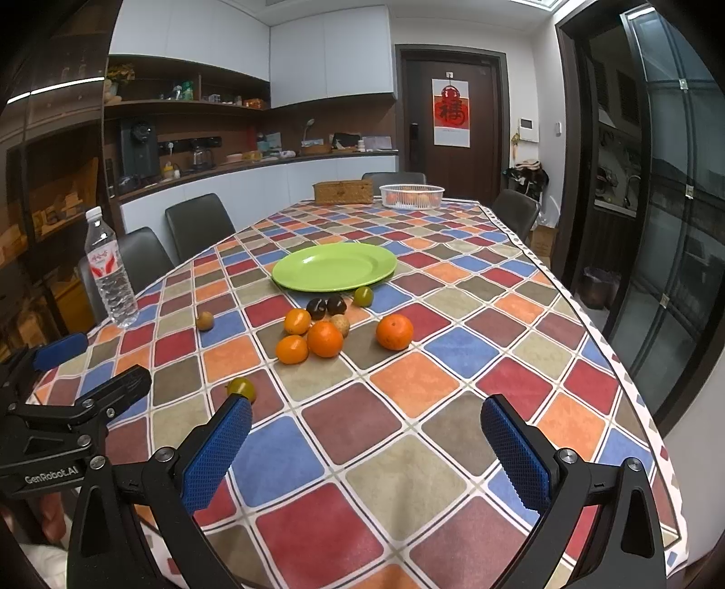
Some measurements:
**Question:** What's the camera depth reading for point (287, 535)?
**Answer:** 5.5 in.

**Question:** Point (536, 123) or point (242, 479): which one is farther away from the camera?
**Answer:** Point (536, 123).

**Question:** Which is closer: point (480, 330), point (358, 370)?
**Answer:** Point (358, 370).

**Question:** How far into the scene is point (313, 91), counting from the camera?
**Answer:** 64.9 in.

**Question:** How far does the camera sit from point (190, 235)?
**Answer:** 41.5 in.

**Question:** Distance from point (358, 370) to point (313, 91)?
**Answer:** 89.8 in.

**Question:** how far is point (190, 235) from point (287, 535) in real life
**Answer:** 50.5 in.

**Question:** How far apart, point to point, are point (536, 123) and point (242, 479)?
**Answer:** 109.5 in.

